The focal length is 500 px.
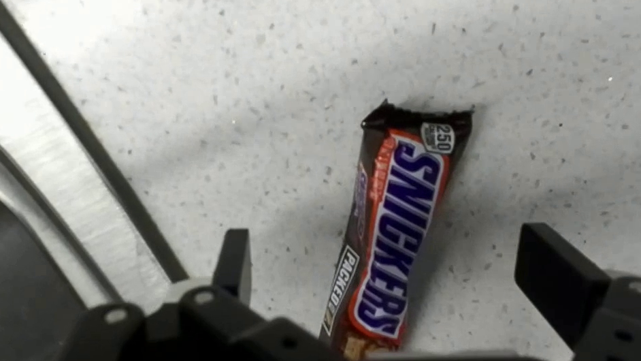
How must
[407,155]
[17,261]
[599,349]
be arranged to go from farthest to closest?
1. [17,261]
2. [407,155]
3. [599,349]

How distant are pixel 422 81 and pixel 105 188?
129 millimetres

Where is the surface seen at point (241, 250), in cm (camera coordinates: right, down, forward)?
(-2.3, 2.0, 14.1)

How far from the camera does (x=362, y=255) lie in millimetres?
187

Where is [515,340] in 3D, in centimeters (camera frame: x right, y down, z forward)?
(8.3, 6.8, 21.7)

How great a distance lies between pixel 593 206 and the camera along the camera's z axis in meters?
0.202

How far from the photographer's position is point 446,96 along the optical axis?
18.9 cm

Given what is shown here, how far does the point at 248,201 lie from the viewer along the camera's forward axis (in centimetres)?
19.9

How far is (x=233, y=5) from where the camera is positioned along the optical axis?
17.8cm

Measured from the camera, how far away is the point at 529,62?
0.611 feet

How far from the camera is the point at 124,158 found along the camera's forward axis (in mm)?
192

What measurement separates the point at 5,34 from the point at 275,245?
12.9cm

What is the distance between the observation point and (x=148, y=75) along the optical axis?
0.604 ft

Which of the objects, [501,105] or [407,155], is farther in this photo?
[501,105]

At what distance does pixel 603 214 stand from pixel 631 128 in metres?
0.034

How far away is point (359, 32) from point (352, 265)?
0.088 m

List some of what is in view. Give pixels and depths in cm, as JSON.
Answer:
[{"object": "brown packet", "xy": [401, 228], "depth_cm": 17.4}]

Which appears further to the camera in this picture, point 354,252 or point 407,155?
point 354,252
